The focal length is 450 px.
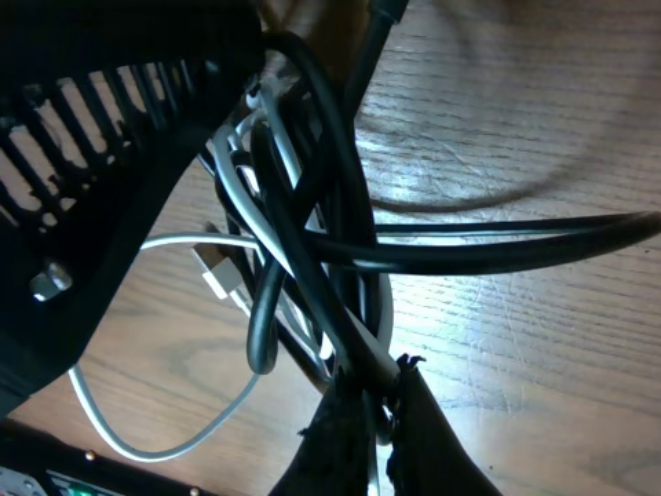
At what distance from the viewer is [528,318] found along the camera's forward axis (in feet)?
0.561

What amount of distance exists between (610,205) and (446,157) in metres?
0.054

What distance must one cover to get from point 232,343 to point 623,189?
0.192m

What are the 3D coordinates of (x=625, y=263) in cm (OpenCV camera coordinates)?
(10.1, 0.5, 14.5)

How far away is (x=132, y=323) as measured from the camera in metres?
0.259

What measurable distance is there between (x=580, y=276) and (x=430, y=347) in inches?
2.80

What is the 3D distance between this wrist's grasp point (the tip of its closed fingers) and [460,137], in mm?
90

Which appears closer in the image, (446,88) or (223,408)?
(446,88)

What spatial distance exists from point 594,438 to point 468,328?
84mm

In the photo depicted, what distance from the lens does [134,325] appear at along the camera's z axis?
260 mm

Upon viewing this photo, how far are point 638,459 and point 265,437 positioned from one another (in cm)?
20.5

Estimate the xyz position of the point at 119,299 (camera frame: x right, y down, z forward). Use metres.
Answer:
(-0.114, 0.028, 0.250)

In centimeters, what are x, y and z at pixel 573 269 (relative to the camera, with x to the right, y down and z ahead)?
(8.7, 0.8, 15.3)

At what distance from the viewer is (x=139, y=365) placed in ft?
0.930

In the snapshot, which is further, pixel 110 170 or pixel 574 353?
pixel 574 353

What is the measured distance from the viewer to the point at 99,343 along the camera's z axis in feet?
0.929

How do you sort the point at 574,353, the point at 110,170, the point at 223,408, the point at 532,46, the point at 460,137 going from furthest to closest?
the point at 223,408 → the point at 574,353 → the point at 460,137 → the point at 532,46 → the point at 110,170

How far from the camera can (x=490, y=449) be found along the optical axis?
22.4cm

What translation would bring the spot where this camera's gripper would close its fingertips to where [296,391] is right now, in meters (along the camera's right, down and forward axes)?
(-0.025, 0.044, 0.152)

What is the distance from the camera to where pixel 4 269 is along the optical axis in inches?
2.69

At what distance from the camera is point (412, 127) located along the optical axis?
0.470 feet

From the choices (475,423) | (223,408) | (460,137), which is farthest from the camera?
(223,408)

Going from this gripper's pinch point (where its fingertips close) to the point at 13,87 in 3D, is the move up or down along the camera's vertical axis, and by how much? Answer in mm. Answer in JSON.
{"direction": "up", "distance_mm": 55}

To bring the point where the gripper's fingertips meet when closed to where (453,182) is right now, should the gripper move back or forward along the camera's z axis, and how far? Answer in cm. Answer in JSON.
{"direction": "forward", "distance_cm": 5.5}

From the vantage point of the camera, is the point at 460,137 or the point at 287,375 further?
the point at 287,375

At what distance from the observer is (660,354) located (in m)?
0.161

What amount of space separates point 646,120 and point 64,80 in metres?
0.139
